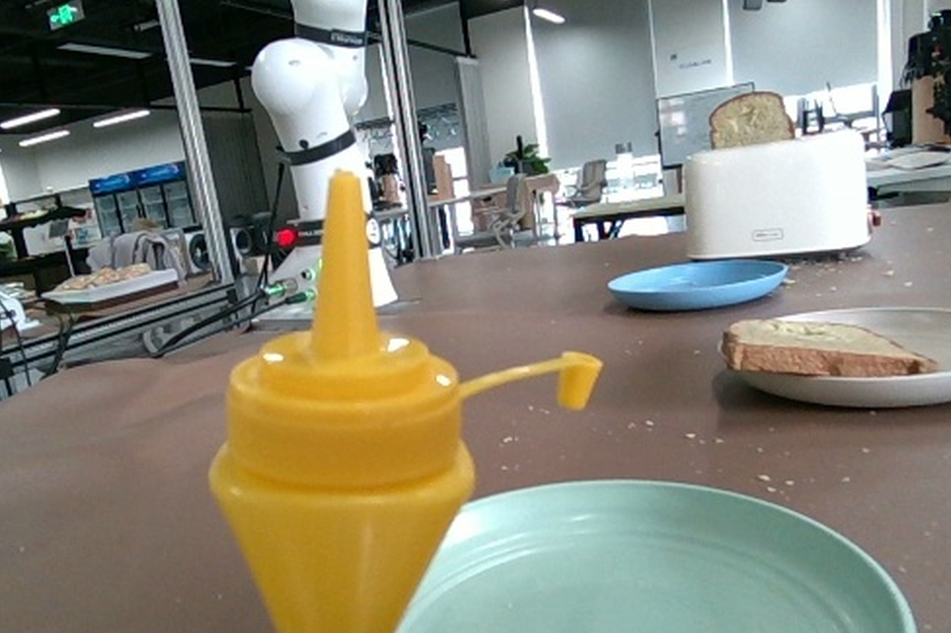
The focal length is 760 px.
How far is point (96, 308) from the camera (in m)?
1.88
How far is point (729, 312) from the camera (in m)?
0.79
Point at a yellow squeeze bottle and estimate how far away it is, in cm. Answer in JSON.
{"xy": [343, 472], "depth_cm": 11.1}
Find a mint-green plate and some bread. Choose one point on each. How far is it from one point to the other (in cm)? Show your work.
Mint-green plate: pixel (720, 622), depth ~ 27.8 cm
Bread: pixel (772, 345), depth ~ 47.4 cm
Offset in the image plane ~ 15.6 cm
Depth offset = 47.4 - 27.8 = 19.6 cm
Straight-line distance = sqrt(offset in the image plane**2 + depth offset**2) = sqrt(15.6**2 + 19.6**2) = 25.1 cm
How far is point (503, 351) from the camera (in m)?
0.78
